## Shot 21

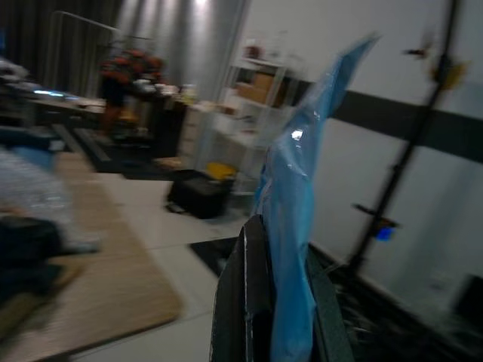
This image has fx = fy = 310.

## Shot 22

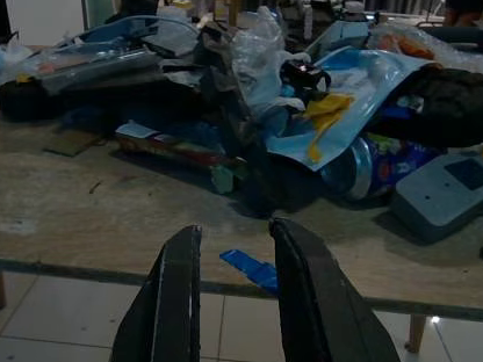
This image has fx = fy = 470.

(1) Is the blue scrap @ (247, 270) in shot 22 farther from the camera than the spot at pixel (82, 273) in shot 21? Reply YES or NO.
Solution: NO
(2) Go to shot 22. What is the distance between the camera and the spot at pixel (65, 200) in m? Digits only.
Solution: 0.380
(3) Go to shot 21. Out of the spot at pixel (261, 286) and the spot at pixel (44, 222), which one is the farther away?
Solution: spot at pixel (44, 222)
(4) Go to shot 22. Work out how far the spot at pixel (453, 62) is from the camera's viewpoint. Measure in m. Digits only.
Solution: 0.533
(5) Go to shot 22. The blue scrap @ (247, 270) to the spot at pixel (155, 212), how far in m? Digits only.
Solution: 0.097
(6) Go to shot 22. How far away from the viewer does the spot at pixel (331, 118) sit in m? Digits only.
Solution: 0.387
